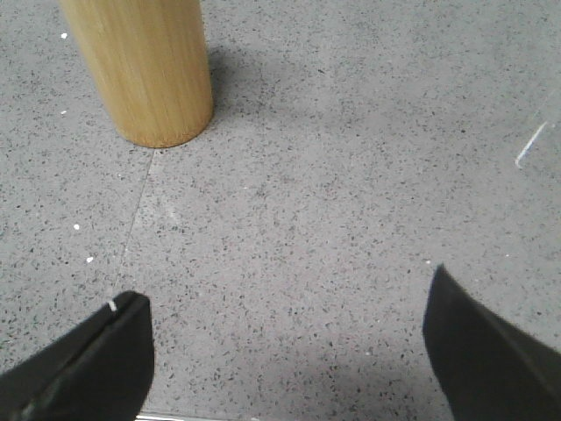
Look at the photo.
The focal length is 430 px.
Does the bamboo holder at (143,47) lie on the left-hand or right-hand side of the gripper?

left

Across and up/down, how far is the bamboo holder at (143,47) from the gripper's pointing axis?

left 8.1 centimetres / up 6.5 centimetres

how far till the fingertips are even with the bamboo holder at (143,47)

16.6 centimetres

